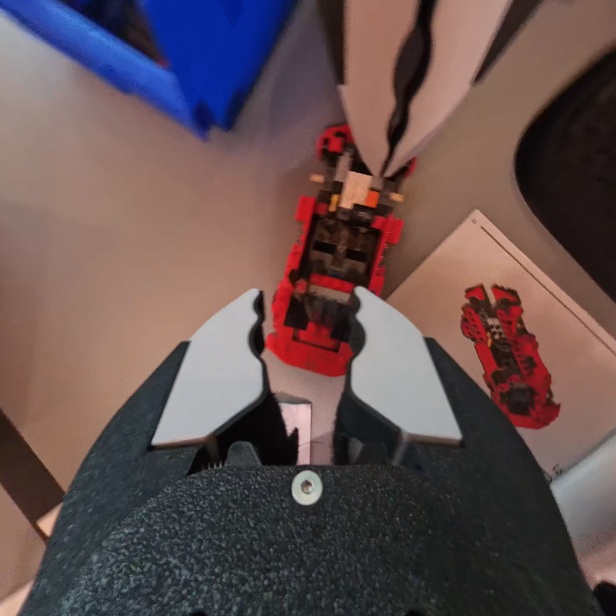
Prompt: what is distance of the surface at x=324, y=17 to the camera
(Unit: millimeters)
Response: approx. 103 millimeters

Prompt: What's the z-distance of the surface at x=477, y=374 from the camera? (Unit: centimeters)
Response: approx. 19.3 centimeters

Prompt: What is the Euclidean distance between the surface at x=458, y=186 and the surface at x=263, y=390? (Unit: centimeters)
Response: approx. 19.7 centimeters

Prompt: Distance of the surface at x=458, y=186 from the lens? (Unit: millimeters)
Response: approx. 184 millimeters

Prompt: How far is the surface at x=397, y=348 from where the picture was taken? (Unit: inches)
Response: approx. 3.4 inches

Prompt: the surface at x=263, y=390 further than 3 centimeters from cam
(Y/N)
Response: Y

